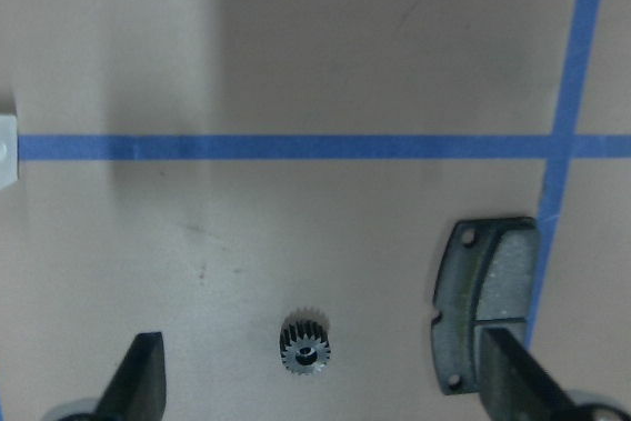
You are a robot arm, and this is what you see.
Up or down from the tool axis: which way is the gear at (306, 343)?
Down
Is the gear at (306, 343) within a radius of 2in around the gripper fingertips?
Nope
